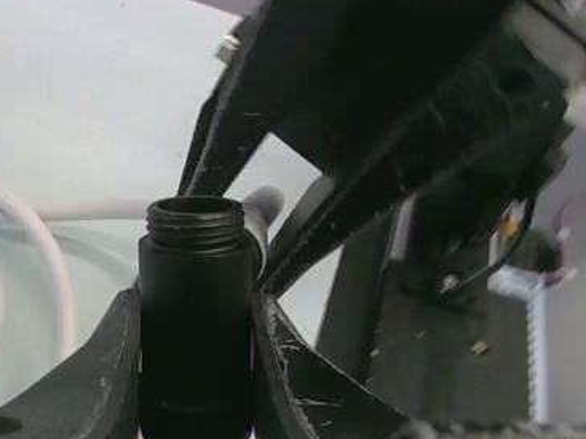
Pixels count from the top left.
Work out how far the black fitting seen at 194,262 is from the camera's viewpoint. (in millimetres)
Around 126mm.
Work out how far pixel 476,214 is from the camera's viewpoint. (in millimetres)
Around 548mm.
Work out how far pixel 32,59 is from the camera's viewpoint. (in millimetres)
Around 599mm.
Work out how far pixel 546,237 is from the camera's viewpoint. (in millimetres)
Around 610mm.
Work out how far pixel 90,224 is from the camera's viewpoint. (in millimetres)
Around 478mm.
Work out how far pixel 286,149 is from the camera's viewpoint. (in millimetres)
Around 603mm.
